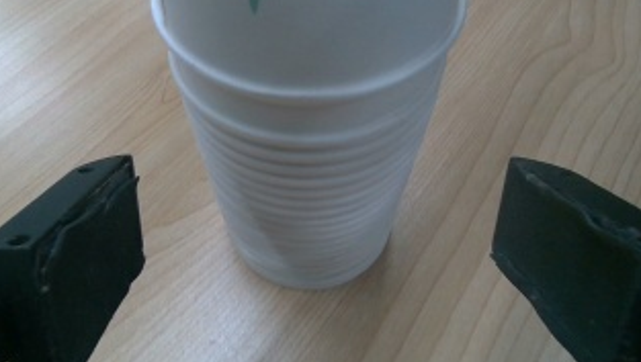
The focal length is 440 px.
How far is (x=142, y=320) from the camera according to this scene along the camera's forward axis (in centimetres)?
17.0

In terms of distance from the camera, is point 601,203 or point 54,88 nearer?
point 601,203

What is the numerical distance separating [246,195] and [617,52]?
24.4 centimetres

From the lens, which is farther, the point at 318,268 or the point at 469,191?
the point at 469,191

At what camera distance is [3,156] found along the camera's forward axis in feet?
0.684

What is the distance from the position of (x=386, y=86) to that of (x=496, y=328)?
0.124m

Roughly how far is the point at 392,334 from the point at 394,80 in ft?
0.370

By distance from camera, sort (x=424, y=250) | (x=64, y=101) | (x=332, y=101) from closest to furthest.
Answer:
(x=332, y=101) < (x=424, y=250) < (x=64, y=101)

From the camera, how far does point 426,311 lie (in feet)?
0.579

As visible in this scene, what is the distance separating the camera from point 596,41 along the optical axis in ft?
0.866

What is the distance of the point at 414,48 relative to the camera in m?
0.090

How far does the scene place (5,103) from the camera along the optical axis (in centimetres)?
22.6

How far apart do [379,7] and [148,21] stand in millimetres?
230

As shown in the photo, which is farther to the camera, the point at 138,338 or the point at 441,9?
the point at 138,338

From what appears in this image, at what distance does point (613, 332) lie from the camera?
69 millimetres

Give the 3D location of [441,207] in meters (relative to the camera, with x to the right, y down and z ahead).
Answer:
(0.053, 0.012, 0.202)

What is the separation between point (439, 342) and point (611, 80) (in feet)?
0.581

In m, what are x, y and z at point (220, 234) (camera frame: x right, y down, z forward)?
(-0.044, 0.023, 0.191)

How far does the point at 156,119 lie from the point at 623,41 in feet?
0.868

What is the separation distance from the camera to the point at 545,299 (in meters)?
0.082

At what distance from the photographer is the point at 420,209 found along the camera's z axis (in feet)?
0.660

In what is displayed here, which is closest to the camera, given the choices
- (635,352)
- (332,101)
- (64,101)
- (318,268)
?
(635,352)

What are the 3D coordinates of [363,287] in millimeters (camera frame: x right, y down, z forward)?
(17, 43, 181)
